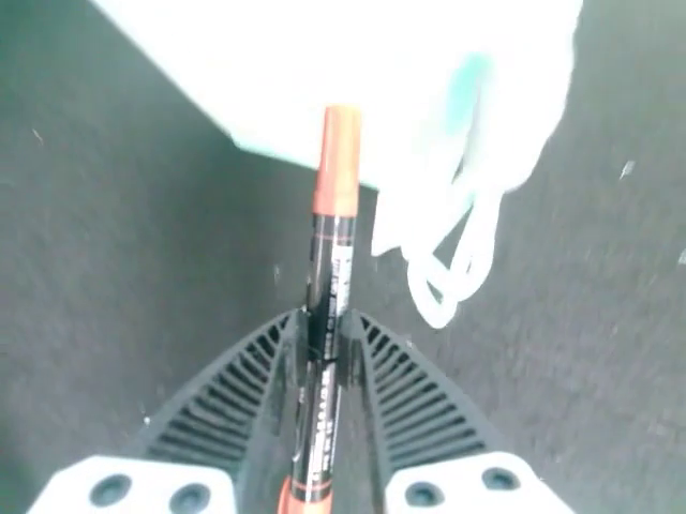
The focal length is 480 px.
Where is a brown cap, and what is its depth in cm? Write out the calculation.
Location: (337, 190)
Edge pixels: (334, 216), (343, 104)
Size in pixels = √((343 − 334)² + (216 − 104)²) = 112 px
Real size ≈ 3.2 cm
Depth = focal length × real size / size in pixels = 480 × 3.2 / 112 = 13.7 cm
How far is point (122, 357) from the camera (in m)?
0.263
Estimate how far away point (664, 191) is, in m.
0.273
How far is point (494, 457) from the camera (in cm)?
8.2
